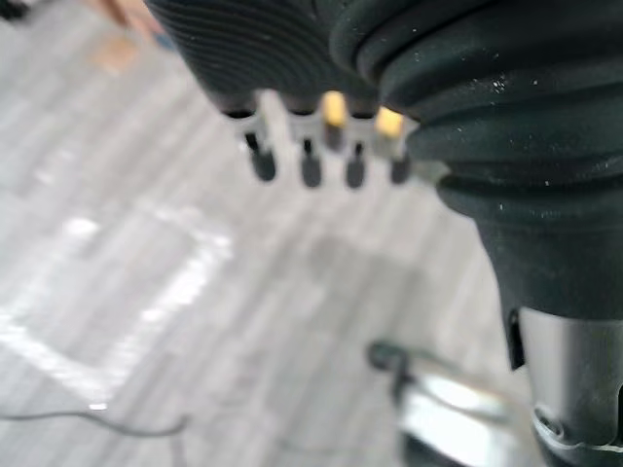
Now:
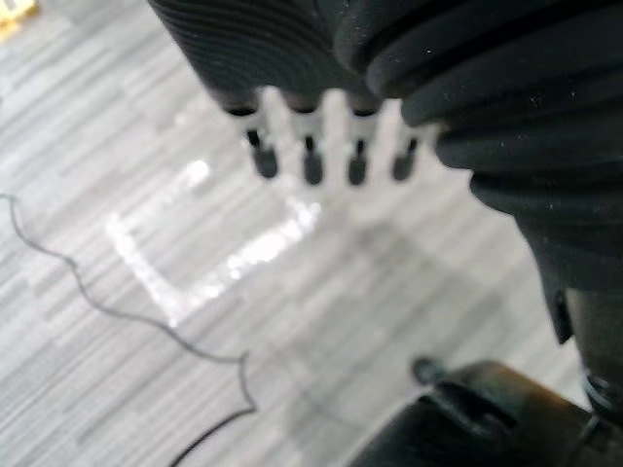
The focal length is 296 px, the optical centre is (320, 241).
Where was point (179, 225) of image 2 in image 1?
[76, 294]
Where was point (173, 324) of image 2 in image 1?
[101, 407]
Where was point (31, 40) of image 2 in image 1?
out of view
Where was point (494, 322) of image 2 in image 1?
[424, 289]
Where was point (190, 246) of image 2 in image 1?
[96, 314]
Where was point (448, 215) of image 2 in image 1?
[356, 203]
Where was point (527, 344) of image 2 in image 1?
[456, 300]
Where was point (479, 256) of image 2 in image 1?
[394, 233]
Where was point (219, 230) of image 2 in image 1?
[126, 285]
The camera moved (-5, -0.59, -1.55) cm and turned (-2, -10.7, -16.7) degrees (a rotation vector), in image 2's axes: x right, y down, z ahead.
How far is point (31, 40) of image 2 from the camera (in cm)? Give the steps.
Match in image 1: out of view, so can't triangulate
Depth by eye ≈ 102.3 cm
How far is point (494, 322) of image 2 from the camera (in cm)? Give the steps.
Match in image 1: (424, 289)
Lens distortion: small
With the camera's turn undone = (424, 289) rotated by (2, 10.7, 16.7) degrees = (471, 320)
Parallax in x = 471 − 494 = -23 px
Pixels from centre = 471 − 320 = 151 px
Depth = (focal length × move right − pixels from centre × move ahead) ÷ parallax = (296 × (-5) − 151 × (-1.55)) ÷ (-23) = (-1480 − (-234.05)) ÷ (-23) = -1245.95 ÷ (-23) = 54.2 cm
